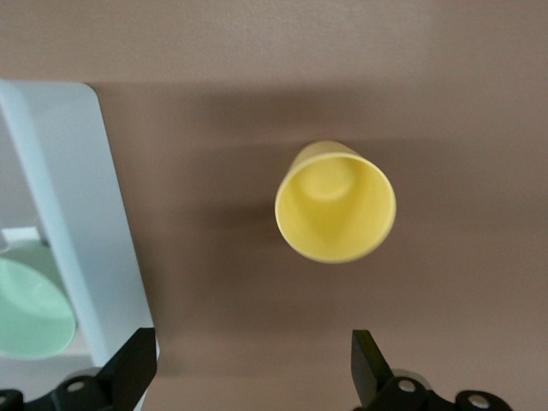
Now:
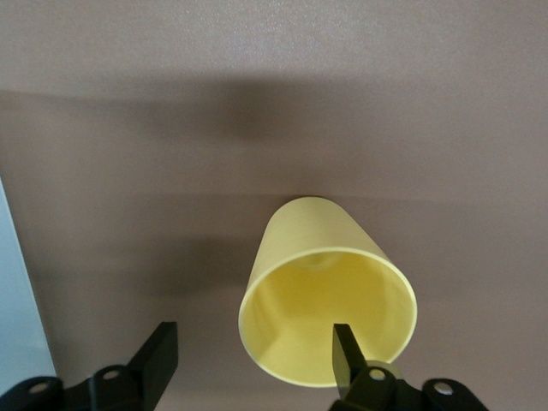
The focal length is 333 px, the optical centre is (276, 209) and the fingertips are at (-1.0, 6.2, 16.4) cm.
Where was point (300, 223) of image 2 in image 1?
[312, 149]
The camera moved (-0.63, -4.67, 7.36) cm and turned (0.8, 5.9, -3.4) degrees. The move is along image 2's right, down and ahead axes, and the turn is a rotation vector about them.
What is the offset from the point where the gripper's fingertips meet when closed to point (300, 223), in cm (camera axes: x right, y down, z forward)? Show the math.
In image 1: (312, 149)
Lens distortion: small
With the camera's turn undone = (312, 149) rotated by (-0.8, -5.9, 3.4) degrees = (281, 155)
Parallax in y = 155 - 223 = -68 px
Pixels from centre = 155 - 209 = -54 px
Depth = (focal length * move down - pixels from centre * move ahead) / parallax = (333 * (-4.67) - (-54) * 7.36) / (-68) = (-1555.11 - (-397.44)) / (-68) = -1157.67 / (-68) = 17.0 cm
Right of the camera = (x - centre x) * depth / focal length = (300 - 276) * 17.0 / 333 = 1.2 cm
Down from the camera = (y - centre y) * depth / focal length = (223 - 209) * 17.0 / 333 = 0.7 cm
From the fingertips = (right, down, depth) - fingertips = (1.2, 0.7, 17.0) - (-1.0, 6.2, 16.4) = (2.2, -5.5, 0.6) cm
Between the fingers? no
